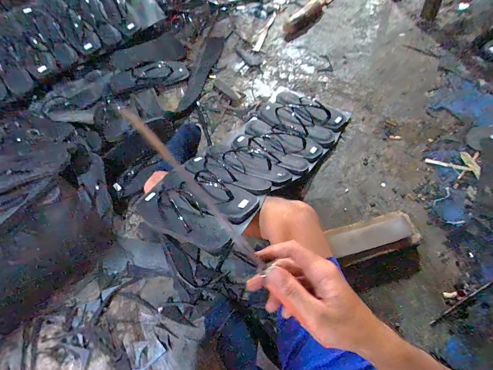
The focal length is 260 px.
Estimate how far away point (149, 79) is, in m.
0.926
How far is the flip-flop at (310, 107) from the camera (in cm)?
87.2
